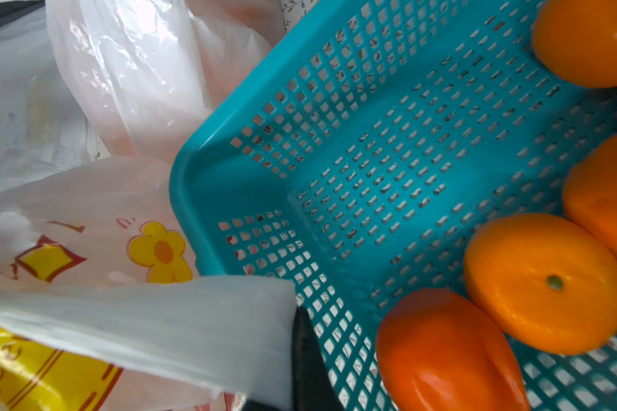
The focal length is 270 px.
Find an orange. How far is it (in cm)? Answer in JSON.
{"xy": [544, 278], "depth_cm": 14.6}
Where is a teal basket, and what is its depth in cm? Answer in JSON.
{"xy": [399, 130], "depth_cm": 23.1}
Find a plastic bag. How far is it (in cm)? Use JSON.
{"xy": [163, 30], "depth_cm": 14.3}
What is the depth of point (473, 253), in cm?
17.0
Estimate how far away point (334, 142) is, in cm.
24.2
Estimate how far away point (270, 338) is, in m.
0.076
